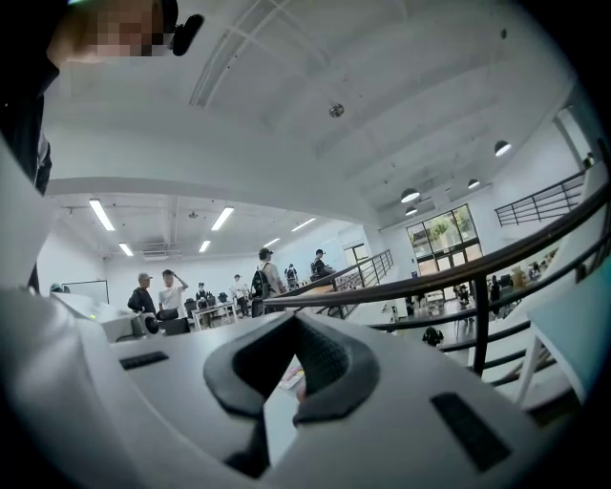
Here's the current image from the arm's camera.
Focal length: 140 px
Estimate the camera's range to point [377, 125]. Around 230 cm.
Where along the depth axis is point [271, 170], counting from the camera? Close to 183 cm.
How far from point [354, 299] is point [184, 210]? About 446 cm.
80 cm: is point [242, 132] farther than that from the camera? Return a boolean. True
